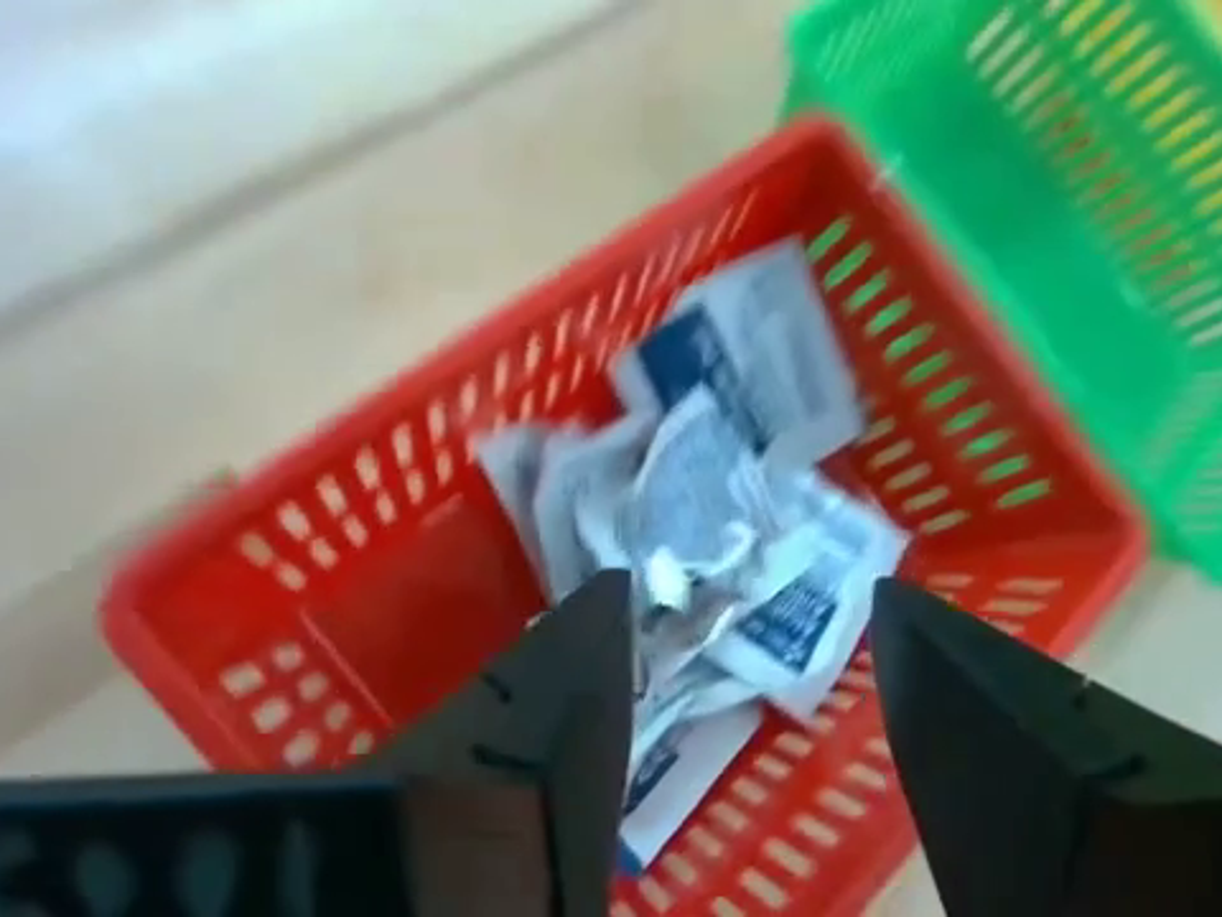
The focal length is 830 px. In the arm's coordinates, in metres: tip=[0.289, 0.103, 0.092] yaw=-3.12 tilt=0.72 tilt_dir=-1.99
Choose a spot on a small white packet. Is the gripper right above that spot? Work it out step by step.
Small white packet: pixel (691, 755)
Going straight down, the gripper lands at: (605, 652)
Gap right in the picture: about 0.018 m
Gap up in the picture: about -0.022 m
Picture right, in the arm's axes = (cos(yaw), sin(yaw)) = (cos(-3.12), sin(-3.12)) = (-1.000, -0.022)
Picture up, in the arm's axes = (-sin(yaw), cos(yaw)) = (0.022, -1.000)
Move = gap right * picture right + gap up * picture up = 0.018 * (-1.000, -0.022) + (-0.022) * (0.022, -1.000) = (-0.018, 0.022) m
New position = tip + move = (0.289, 0.103) + (-0.018, 0.022) = (0.271, 0.125) m
Distance to move = sqrt((-0.018)^2 + 0.022^2) = 0.028 m
Lined up (within 0.02 m)? 0.028 >= 0.02, so no
